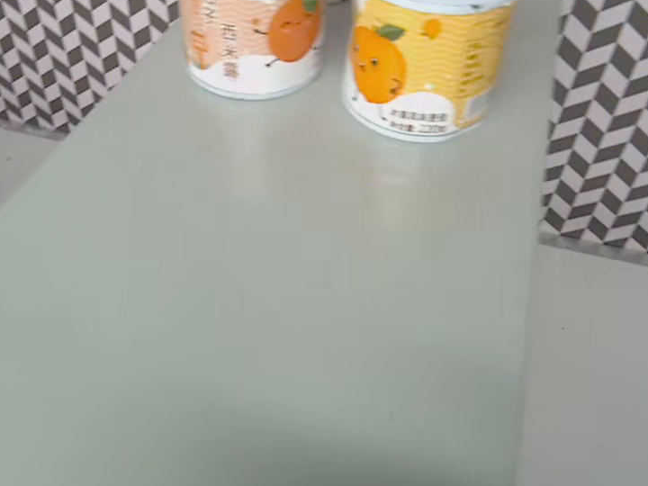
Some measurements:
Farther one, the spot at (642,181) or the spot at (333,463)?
spot at (642,181)
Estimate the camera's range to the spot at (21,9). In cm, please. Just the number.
71.4
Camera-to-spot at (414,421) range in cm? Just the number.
19.0
